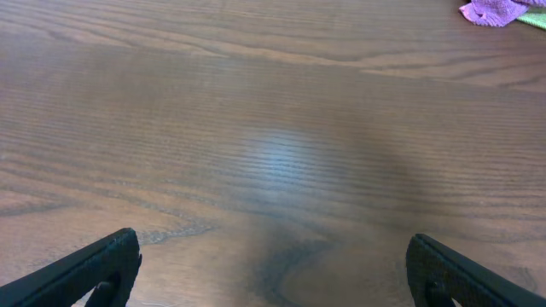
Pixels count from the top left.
Prompt: Suppose the image were accidentally flipped top-to-bottom. On which side of centre would the green cloth at (533, 17) then be, right or left?
[A] right [B] left
Response: A

Prompt: Is the purple cloth at (493, 13) closer to the image's right edge than to its left edge?
[A] no [B] yes
Response: B

